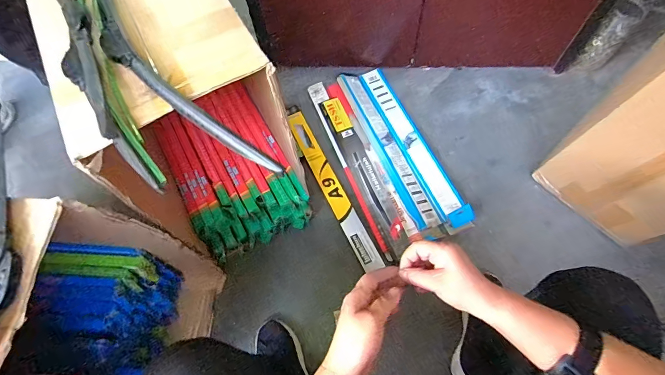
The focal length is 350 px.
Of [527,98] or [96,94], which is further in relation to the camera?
[527,98]

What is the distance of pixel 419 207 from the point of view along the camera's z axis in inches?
36.17

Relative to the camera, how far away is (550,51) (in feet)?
3.530

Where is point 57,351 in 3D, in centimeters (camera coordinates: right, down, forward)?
(-48.3, 28.7, 61.6)

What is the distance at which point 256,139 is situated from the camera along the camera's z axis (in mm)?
907

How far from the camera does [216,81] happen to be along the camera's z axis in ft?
1.537

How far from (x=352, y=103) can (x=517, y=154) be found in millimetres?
489

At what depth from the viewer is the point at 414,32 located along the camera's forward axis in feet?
3.282

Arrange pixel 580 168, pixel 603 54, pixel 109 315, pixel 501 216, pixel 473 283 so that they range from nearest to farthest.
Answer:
pixel 473 283 < pixel 109 315 < pixel 580 168 < pixel 501 216 < pixel 603 54

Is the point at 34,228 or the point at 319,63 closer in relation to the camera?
the point at 34,228

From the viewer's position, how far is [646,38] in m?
1.035

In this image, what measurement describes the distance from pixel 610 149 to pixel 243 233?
2.754 feet

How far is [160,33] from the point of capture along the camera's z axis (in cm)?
50.6

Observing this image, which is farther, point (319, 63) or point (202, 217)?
point (319, 63)

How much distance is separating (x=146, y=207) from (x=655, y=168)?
3.590 ft

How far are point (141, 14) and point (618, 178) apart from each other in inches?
37.71

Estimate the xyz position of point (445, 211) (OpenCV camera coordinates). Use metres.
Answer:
(0.290, 0.062, 0.898)

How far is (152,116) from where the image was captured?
44.3cm

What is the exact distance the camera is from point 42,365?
605mm

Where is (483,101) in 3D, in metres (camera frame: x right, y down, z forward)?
(0.456, -0.258, 1.059)

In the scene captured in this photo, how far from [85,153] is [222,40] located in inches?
9.25

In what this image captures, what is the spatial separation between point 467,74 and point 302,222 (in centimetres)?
70.7

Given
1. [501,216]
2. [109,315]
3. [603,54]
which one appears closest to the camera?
[109,315]
